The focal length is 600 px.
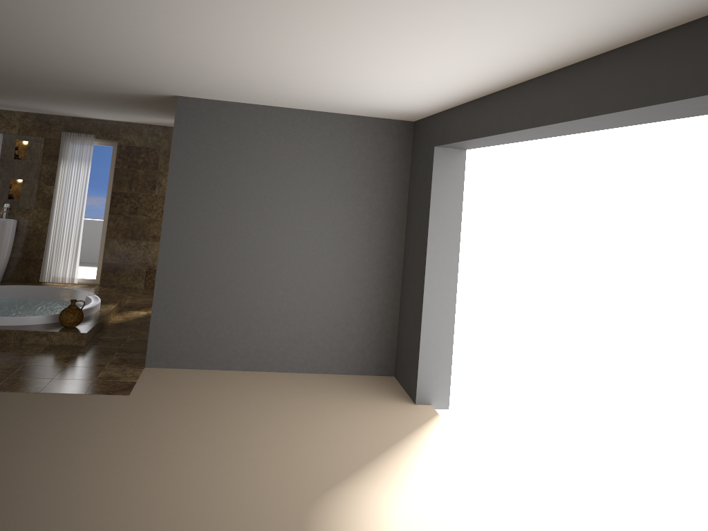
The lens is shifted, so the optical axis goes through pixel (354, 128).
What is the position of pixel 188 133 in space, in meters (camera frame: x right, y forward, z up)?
(-1.57, 5.66, -0.05)

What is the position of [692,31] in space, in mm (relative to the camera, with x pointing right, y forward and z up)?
(1283, 2265, 366)

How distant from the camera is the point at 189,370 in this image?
5.45 m

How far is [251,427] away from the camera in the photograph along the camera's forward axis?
4.29 m

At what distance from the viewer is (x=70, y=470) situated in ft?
11.4

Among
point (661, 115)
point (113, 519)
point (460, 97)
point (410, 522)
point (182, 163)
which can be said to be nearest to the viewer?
point (661, 115)

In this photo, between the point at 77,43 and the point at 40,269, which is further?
the point at 40,269

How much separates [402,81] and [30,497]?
3153 mm

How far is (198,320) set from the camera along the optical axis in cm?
552

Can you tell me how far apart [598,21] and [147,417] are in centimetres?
402

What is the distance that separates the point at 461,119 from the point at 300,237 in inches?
81.2

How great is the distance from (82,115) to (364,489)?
7.03 metres

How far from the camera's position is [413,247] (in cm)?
562

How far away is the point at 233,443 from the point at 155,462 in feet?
1.80

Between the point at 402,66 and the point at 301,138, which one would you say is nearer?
the point at 402,66

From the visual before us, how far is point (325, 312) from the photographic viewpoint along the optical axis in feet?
18.8

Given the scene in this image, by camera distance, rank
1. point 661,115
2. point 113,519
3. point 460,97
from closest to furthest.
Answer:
point 661,115
point 113,519
point 460,97

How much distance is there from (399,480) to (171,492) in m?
1.36

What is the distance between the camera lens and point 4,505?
10.0 ft

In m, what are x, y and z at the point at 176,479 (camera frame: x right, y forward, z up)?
(-1.03, 3.47, -2.04)

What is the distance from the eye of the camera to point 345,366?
5.72 metres

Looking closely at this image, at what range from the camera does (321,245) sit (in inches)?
228

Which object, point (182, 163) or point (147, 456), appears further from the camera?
point (182, 163)
